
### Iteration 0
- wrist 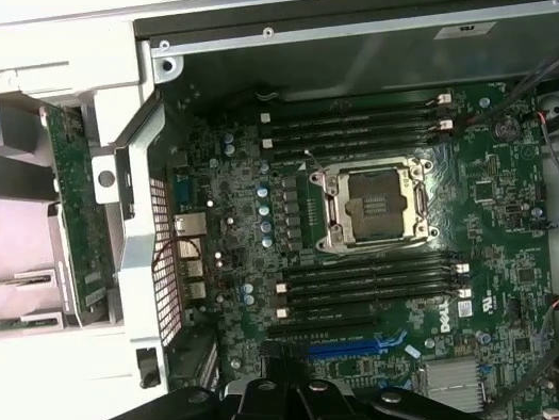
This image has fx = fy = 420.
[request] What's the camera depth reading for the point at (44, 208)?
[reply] About 35.5 cm.

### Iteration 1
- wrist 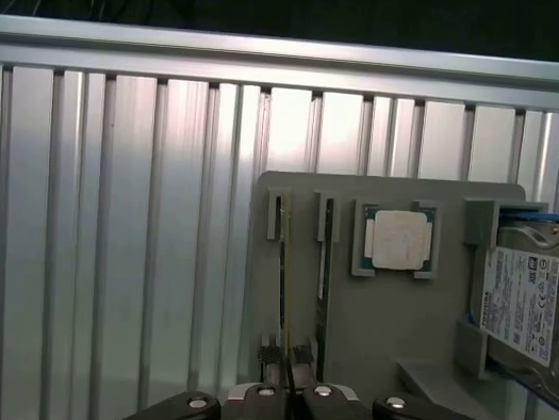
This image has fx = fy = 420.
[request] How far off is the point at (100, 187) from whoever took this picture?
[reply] Roughly 32.4 cm.
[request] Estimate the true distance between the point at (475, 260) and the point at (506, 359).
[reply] About 7.6 cm.

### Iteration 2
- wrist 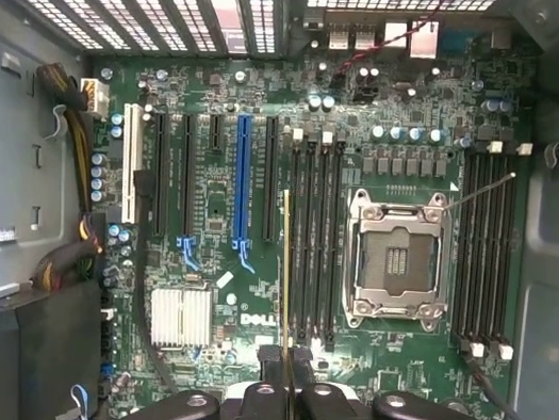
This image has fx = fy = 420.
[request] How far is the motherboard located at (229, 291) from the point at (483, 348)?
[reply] I get 19.0 cm.
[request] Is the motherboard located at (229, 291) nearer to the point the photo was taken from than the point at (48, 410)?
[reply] No
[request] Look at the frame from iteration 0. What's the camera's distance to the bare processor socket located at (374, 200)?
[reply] That's 35.2 cm.
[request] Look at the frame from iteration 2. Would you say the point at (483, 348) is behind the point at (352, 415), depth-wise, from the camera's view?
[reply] Yes

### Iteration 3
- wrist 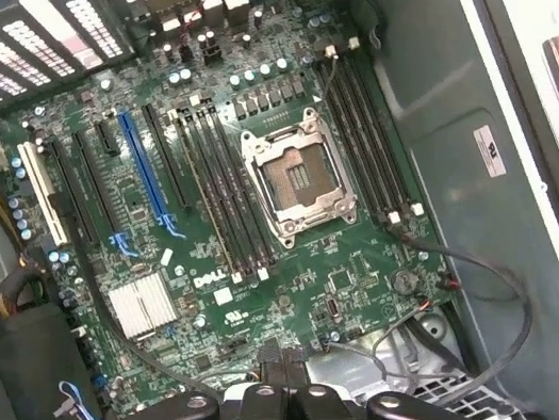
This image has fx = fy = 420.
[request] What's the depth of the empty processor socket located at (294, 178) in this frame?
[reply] Roughly 35.2 cm from the viewpoint.
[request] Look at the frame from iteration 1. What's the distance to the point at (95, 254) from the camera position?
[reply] Approximately 32.2 cm.
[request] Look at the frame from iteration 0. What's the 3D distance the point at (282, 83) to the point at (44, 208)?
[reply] Best guess: 23.0 cm.
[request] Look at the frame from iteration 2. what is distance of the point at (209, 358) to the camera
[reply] 31.4 cm.
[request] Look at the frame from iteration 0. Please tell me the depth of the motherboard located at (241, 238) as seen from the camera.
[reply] Looks like 35.1 cm.
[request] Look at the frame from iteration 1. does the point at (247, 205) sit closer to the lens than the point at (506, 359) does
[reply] No
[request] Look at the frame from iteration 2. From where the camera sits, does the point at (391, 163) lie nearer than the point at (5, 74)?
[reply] No
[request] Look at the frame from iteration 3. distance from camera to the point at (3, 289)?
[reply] The depth is 26.7 cm.
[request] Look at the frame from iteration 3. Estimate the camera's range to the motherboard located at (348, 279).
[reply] Around 35.4 cm.
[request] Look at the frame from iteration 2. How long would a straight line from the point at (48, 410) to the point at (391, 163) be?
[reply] Around 27.1 cm.
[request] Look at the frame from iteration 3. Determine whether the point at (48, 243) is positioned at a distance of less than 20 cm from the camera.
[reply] No
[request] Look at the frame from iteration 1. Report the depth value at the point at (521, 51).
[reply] 119.9 cm.
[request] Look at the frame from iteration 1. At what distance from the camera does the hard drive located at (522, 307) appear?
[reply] The depth is 26.1 cm.
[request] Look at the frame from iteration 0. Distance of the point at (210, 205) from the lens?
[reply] Close to 34.0 cm.
